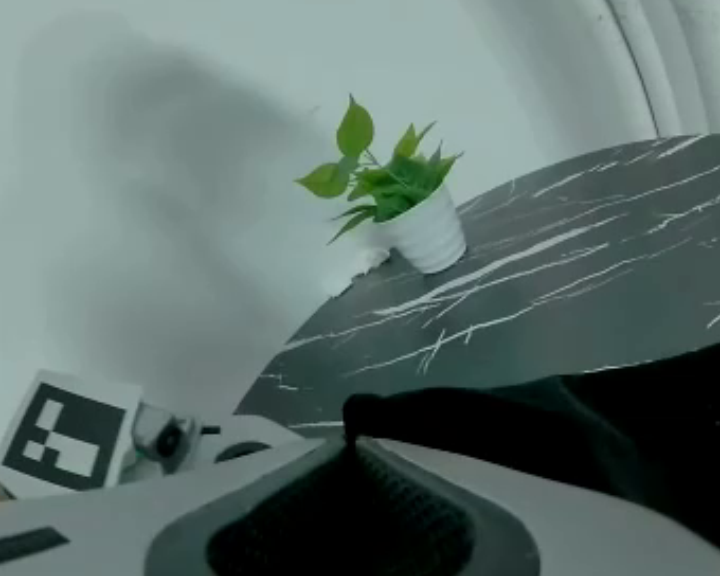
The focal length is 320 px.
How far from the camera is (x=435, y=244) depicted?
39.8 cm

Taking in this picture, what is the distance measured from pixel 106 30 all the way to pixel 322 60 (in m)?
0.395

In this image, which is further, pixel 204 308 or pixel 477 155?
pixel 477 155

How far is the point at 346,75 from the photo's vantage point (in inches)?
21.77

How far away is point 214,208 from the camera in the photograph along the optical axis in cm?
49.4

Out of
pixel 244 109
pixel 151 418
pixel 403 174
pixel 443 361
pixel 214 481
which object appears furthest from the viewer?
pixel 244 109

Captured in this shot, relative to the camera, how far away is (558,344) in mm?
222

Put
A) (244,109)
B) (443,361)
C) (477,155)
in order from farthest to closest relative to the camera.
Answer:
(477,155)
(244,109)
(443,361)

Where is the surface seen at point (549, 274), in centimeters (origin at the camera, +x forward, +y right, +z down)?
(28.7, 18.6, -1.3)

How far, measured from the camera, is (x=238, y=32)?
46.2cm

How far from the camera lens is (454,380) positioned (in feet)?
0.855

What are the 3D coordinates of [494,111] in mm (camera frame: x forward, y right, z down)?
(634, 302, -396)

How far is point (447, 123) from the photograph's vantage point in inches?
24.90

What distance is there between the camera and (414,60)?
0.601 meters

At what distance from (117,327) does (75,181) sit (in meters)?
0.243

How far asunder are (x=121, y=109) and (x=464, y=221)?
59.4 centimetres

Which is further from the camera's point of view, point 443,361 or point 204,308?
point 204,308

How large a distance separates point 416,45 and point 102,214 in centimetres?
69.7

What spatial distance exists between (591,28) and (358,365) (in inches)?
27.51

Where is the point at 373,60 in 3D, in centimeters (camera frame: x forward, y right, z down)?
(56.9, 2.9, -46.2)

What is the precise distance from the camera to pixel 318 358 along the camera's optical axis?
437mm

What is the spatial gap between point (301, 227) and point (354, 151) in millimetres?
237
